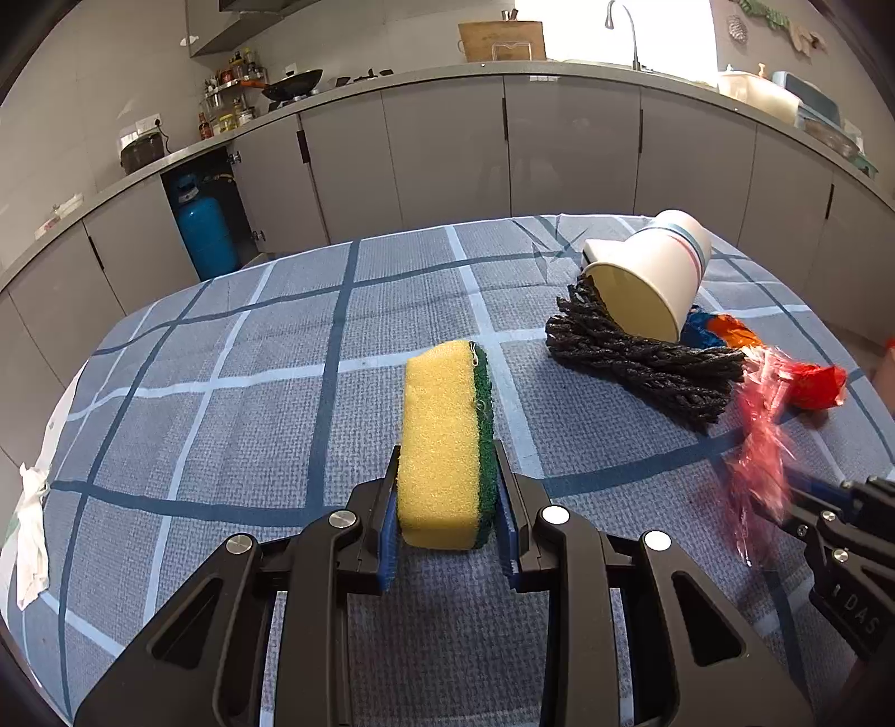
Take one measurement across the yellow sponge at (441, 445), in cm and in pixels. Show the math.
True size ≈ 2.7 cm
Edges: (401, 445), (490, 445)
Apparent size = 490 - 401 = 89 px
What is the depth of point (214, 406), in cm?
20.4
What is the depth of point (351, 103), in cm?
95.2
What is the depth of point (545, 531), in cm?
7.1
